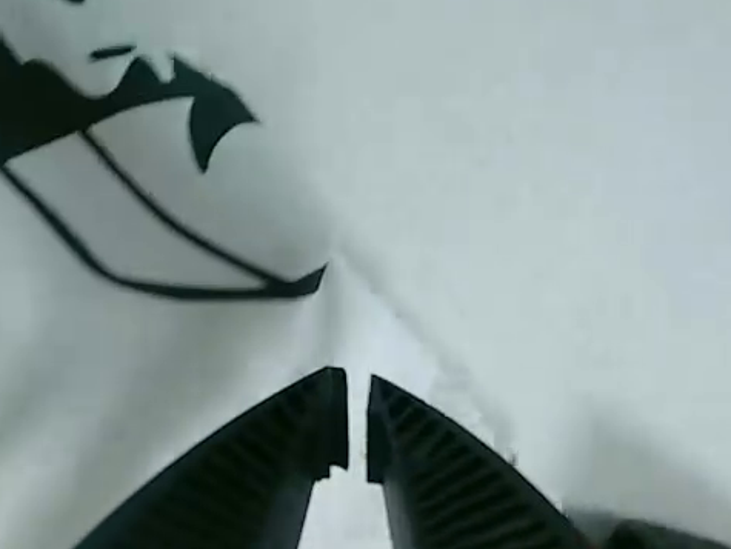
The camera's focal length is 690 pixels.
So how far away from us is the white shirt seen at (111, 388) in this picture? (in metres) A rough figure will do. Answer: 0.17 m.
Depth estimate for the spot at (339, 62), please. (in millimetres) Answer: 192 mm.
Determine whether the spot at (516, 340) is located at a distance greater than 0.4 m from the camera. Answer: No.
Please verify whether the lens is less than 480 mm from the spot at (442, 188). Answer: Yes.
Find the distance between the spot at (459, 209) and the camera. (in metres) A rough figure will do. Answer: 0.20 m.
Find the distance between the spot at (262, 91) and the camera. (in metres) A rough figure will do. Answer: 0.19 m.
